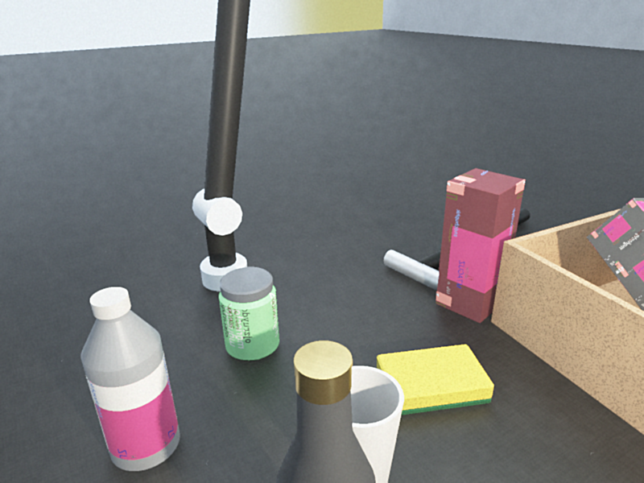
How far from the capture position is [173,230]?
0.946 m

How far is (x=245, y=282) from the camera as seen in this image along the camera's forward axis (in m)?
0.582

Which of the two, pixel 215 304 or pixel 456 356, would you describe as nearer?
pixel 456 356

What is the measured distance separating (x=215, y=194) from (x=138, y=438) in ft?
1.124

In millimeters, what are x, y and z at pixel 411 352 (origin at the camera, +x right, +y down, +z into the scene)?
(104, 128, 579)

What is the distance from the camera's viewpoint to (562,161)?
126.9 centimetres

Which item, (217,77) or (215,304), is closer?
(217,77)

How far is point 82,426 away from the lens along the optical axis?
0.522 metres

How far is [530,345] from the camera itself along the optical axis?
24.20 inches

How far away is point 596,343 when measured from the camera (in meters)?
0.526

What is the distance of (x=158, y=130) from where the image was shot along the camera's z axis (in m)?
1.639

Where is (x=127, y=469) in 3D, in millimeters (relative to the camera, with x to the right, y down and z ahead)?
(-183, 215, 472)

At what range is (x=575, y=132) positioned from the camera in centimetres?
151.3

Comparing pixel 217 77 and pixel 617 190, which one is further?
pixel 617 190

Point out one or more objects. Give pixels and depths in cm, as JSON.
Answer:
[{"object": "box", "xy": [476, 240], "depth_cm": 62.8}, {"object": "jar", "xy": [249, 313], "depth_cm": 57.2}, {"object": "sponge", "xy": [438, 378], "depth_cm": 53.9}, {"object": "bottle", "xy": [130, 384], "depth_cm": 42.8}]

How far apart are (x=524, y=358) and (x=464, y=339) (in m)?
0.073

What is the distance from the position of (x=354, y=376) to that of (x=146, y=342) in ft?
0.601

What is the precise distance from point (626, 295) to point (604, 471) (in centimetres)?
33.7
